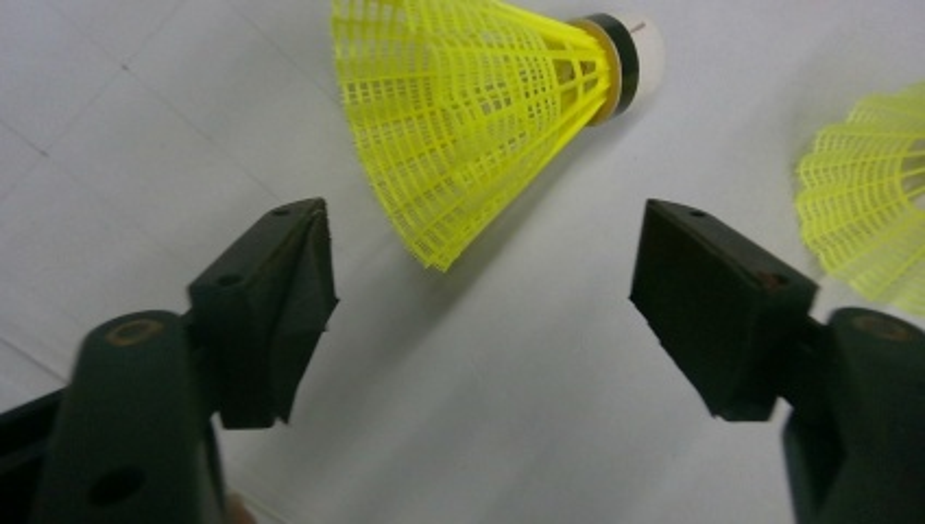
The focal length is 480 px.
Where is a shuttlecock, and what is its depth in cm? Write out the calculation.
Position in the image: (862, 169)
Opposite edges: (860, 101), (860, 293)
Span in the image = 293 - 101 = 192 px
True span ≈ 6.0 cm
Depth = focal length * true span / span in the image = 480 * 6.0 / 192 = 15.0 cm
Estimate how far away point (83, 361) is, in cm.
6.4
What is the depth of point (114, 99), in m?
0.121
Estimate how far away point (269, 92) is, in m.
0.126
